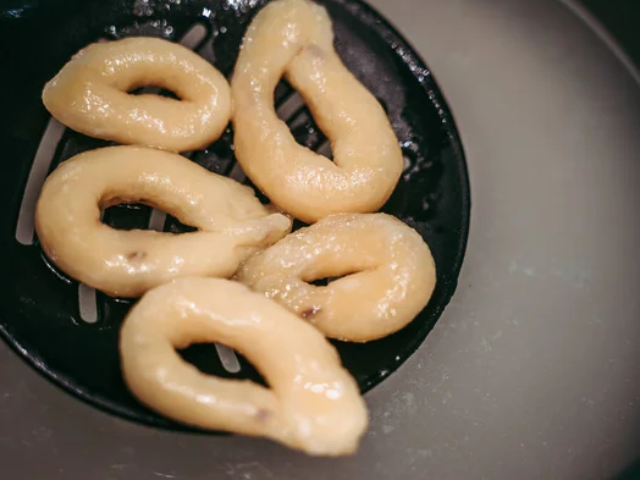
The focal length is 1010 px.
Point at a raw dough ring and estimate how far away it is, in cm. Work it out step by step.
Pixel: (141, 247)
Endpoints: (36, 215), (290, 227)
Apparent size = sqrt((290 - 36)**2 + (227 - 215)**2) = 254 px
Actual size ~ 5.0 cm
Depth = focal length * actual size / apparent size = 1010 * 5.0 / 254 = 19.9 cm
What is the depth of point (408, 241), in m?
0.204
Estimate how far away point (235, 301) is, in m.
0.190
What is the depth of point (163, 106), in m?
0.209
